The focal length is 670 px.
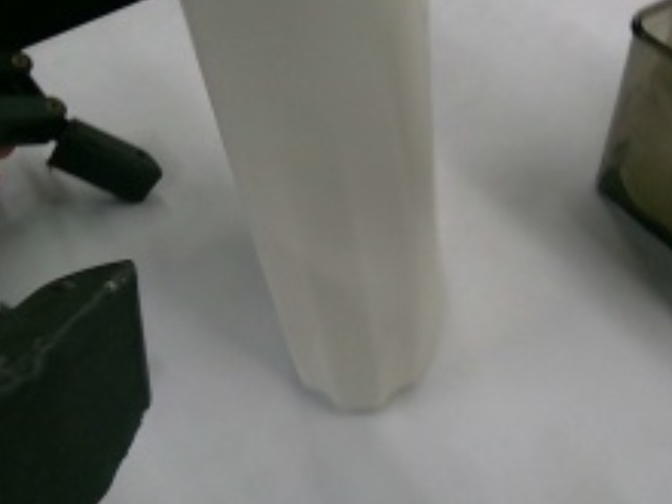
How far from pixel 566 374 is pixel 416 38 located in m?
0.133

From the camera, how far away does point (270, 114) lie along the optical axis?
0.448 ft

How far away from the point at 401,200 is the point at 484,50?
0.646 ft

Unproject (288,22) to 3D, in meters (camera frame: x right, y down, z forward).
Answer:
(-0.008, -0.041, 0.121)

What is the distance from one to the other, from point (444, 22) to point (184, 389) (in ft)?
0.747

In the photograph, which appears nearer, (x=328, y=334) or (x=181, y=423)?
(x=328, y=334)

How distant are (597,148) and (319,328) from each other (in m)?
0.160

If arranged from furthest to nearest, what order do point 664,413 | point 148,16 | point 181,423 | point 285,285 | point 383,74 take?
point 148,16 → point 181,423 → point 664,413 → point 285,285 → point 383,74

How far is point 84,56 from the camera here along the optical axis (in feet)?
1.181

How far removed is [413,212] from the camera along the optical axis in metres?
0.166

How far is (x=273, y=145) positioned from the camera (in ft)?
0.470

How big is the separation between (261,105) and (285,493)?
0.127 meters

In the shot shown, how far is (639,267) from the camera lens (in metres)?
0.240

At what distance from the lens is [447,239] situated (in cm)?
25.9

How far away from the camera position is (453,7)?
351 mm

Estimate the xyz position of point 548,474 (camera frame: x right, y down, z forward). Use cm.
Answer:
(6.6, 6.9, 20.0)

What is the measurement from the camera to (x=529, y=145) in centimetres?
28.3

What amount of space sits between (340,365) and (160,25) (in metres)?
0.250

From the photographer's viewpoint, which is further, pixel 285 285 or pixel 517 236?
pixel 517 236

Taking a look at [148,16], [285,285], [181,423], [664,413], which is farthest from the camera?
[148,16]

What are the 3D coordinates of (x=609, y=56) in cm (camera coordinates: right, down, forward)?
(13.3, -9.5, 31.3)

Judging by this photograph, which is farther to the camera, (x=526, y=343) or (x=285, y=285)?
(x=526, y=343)

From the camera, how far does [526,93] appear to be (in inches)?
11.97
